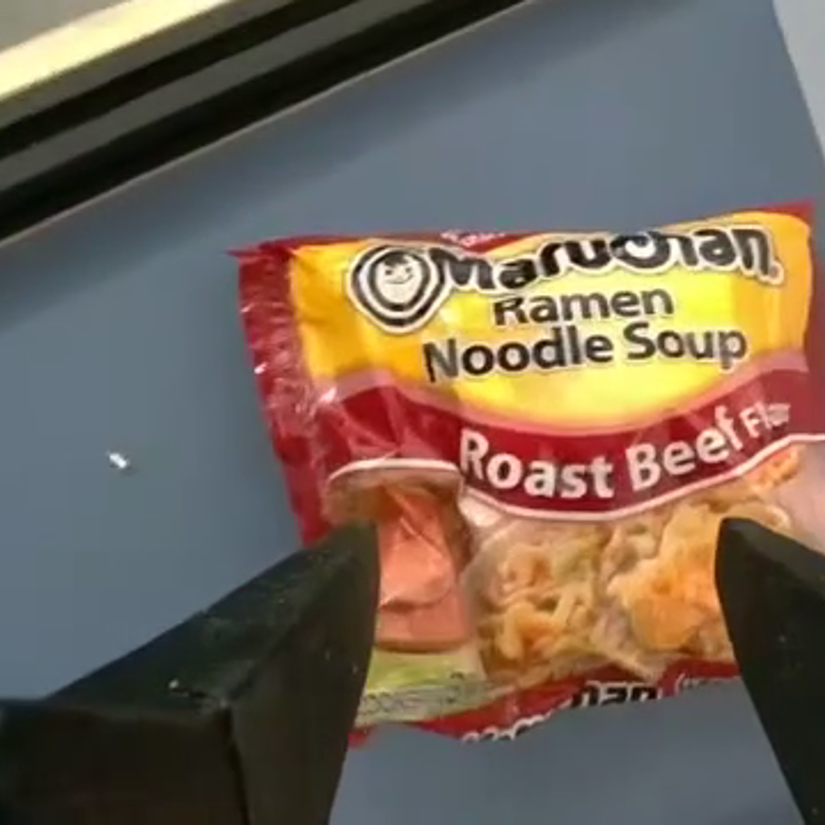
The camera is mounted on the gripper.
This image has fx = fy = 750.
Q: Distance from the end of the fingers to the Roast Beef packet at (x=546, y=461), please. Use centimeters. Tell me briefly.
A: From the fingertips, the distance to the Roast Beef packet at (x=546, y=461) comes to 3.5 cm.
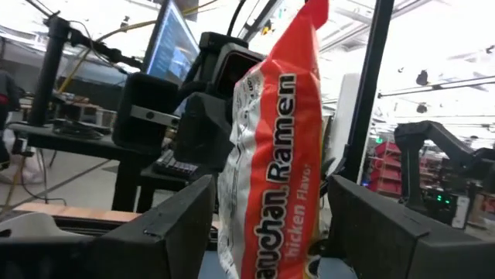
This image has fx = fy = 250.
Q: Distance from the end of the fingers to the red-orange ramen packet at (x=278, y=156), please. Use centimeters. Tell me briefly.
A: From the fingertips, the distance to the red-orange ramen packet at (x=278, y=156) comes to 2.2 cm.
